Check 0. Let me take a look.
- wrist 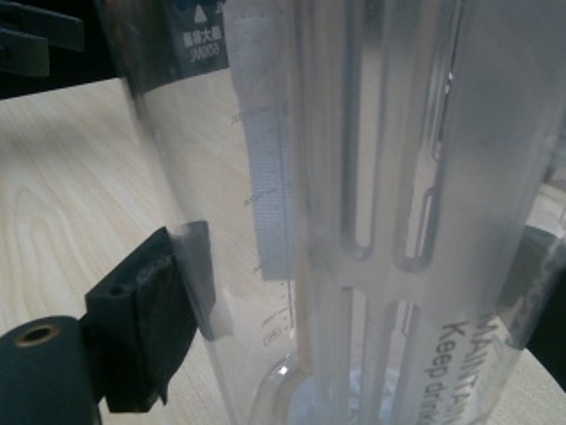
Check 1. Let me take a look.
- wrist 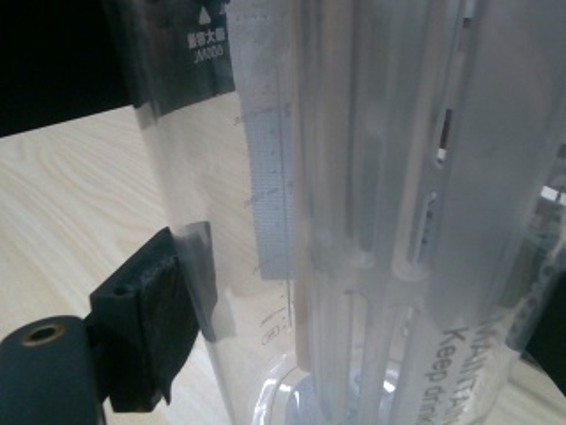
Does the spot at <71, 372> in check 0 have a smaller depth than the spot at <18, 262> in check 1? yes
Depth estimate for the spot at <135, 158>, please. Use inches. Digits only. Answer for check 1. 16.9
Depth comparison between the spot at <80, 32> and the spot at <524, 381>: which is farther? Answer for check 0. spot at <80, 32>
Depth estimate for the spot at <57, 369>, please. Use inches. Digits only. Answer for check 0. 2.2
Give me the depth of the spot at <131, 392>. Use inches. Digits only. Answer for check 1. 2.8
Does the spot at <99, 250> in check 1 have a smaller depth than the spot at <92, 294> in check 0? no
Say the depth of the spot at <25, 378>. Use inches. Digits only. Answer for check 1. 2.2
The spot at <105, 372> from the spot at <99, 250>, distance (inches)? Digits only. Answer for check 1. 10.3
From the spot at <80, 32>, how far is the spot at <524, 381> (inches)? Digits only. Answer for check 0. 14.6
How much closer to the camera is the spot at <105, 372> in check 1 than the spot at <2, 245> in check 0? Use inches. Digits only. 6.2
